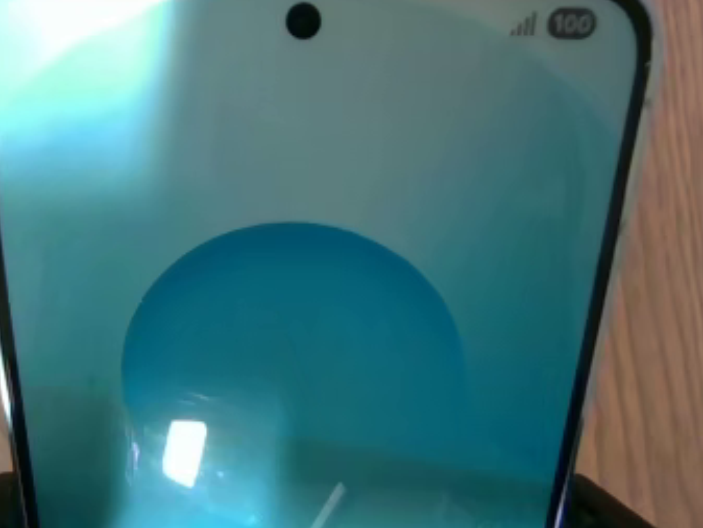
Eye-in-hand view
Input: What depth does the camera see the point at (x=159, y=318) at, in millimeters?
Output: Approximately 77 millimeters.
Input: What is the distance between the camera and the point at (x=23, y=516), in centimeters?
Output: Approximately 8.6 centimeters.
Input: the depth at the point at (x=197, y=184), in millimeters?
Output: Approximately 72 millimeters.
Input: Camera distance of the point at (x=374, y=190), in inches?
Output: Approximately 2.9 inches.
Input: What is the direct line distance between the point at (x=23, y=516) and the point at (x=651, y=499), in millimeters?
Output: Approximately 397 millimeters.
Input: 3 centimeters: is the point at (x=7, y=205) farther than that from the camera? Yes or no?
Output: Yes.
